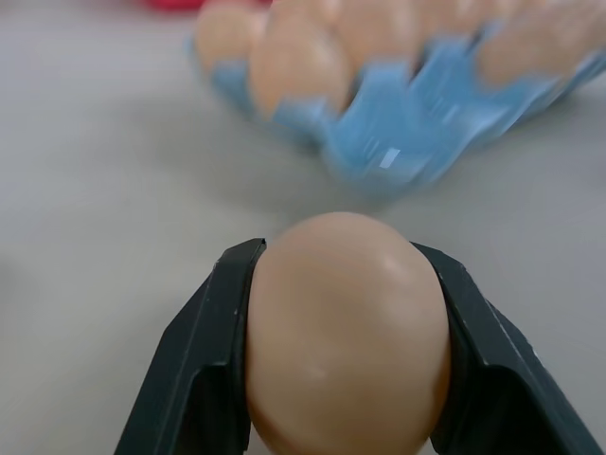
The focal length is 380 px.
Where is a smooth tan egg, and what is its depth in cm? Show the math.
Pixel: (347, 341)
Opposite edges: (247, 334), (448, 334)
Apparent span = 448 - 247 = 201 px
True span ≈ 3.5 cm
Distance from the camera = focal length · true span / apparent span = 380 · 3.5 / 201 = 6.6 cm
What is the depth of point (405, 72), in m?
0.159
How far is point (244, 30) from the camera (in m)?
0.167
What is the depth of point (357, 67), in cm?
16.6
